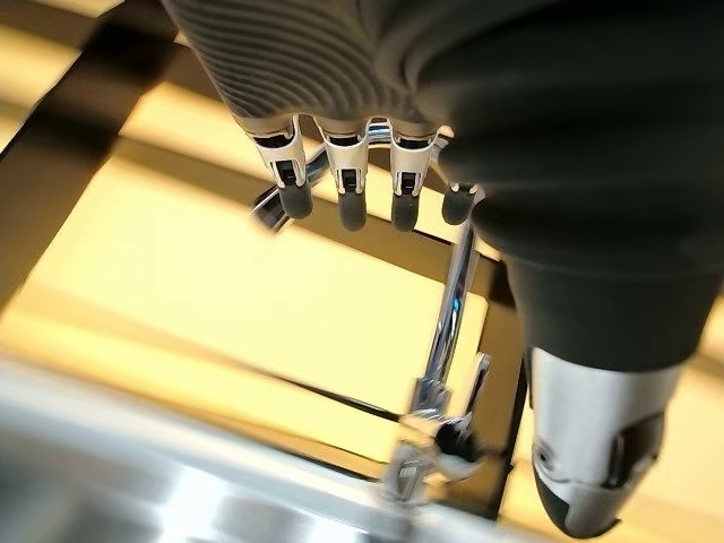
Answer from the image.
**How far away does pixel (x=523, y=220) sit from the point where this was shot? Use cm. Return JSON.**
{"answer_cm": 7}

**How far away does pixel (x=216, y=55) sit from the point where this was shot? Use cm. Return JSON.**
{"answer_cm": 8}

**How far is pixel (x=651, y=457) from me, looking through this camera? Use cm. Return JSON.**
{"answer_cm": 8}

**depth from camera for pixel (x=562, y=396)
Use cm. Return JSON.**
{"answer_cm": 8}

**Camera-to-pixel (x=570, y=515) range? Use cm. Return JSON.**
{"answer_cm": 10}

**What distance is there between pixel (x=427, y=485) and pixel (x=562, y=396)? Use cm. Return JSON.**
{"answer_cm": 32}

